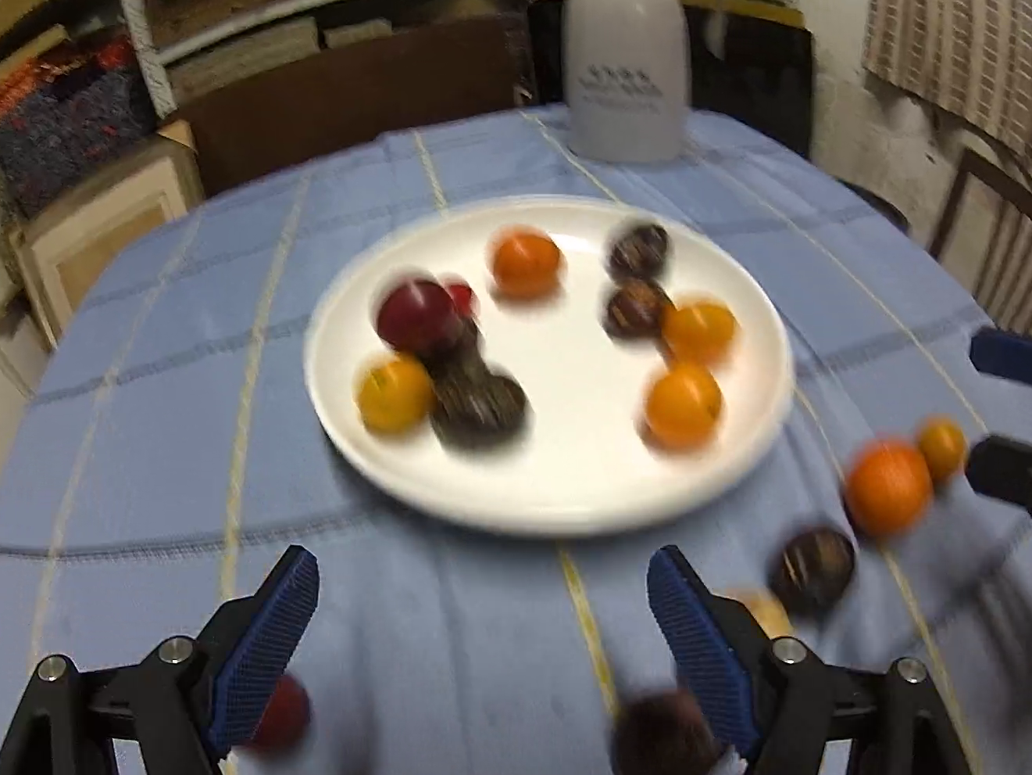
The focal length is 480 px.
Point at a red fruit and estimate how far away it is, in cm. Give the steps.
Pixel: (416, 320)
Opposite edges: (379, 335), (453, 299)
Apparent size = √((453 - 379)² + (335 - 299)²) = 82 px
True size ≈ 3.8 cm
Distance from the camera = focal length · true size / apparent size = 480 · 3.8 / 82 = 22.2 cm
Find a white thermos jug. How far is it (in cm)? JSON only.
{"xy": [625, 26], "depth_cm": 33.2}
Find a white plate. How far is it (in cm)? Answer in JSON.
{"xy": [581, 471], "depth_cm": 20.9}
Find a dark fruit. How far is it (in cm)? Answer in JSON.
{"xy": [633, 309], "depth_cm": 24.6}
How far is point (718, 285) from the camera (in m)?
0.264
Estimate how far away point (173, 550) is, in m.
0.212
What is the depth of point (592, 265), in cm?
30.7
